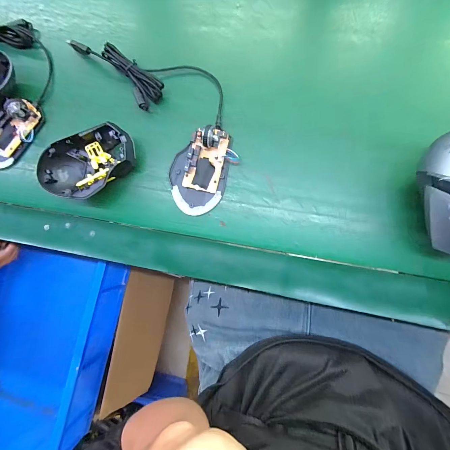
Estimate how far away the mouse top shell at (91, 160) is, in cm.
33.2
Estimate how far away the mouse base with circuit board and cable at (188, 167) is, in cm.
32.7
